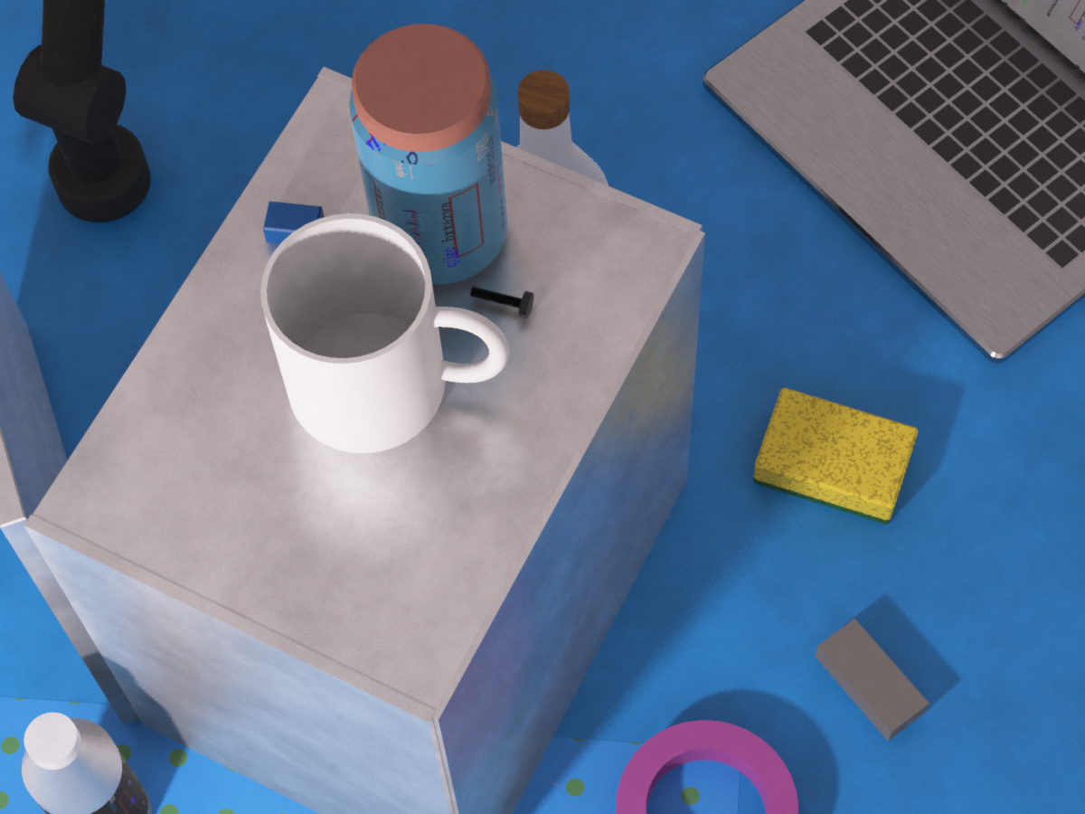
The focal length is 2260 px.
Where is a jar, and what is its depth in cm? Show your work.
Pixel: (432, 146)
Edges: (359, 159), (500, 148)
Apparent size = sqrt((500 - 359)**2 + (159 - 148)**2) = 141 px
Physical size ~ 7.1 cm
Distance = focal length * physical size / apparent size = 2260 * 7.1 / 141 = 113.8 cm
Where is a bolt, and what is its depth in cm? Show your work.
Pixel: (506, 299)
Edges: (470, 290), (531, 306)
Apparent size = sqrt((531 - 470)**2 + (306 - 290)**2) = 63 px
Physical size ~ 3.5 cm
Distance = focal length * physical size / apparent size = 2260 * 3.5 / 63 = 125.6 cm
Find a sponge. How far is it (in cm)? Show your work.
Pixel: (834, 455)
Edges: (766, 434), (903, 476)
Apparent size = sqrt((903 - 766)**2 + (476 - 434)**2) = 143 px
Physical size ~ 9.5 cm
Distance = focal length * physical size / apparent size = 2260 * 9.5 / 143 = 150.1 cm
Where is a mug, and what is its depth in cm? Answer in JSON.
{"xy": [357, 313], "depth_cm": 120.7}
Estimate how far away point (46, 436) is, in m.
1.444
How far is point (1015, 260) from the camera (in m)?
1.580
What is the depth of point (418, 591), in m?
1.142
